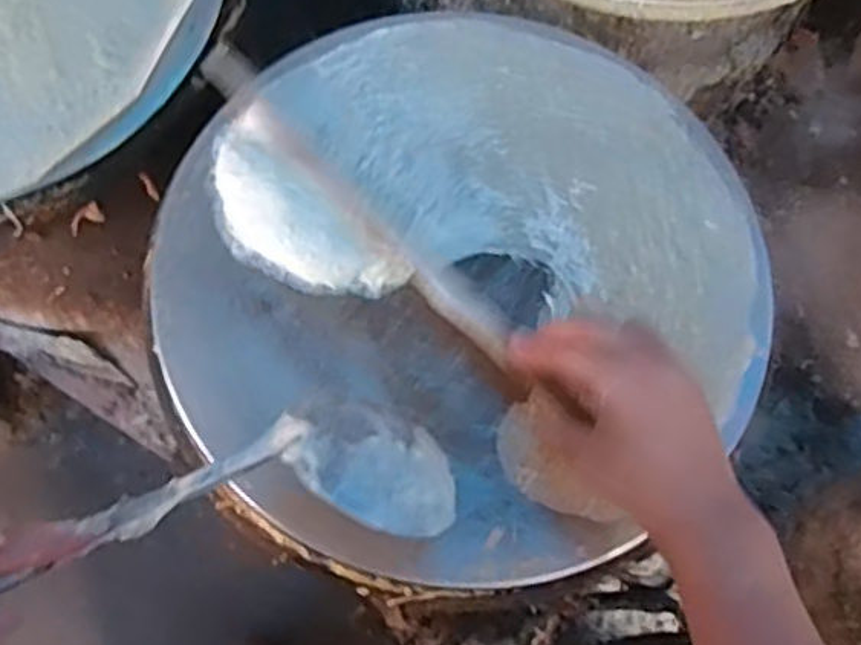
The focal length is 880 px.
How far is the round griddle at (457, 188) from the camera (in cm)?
53.9
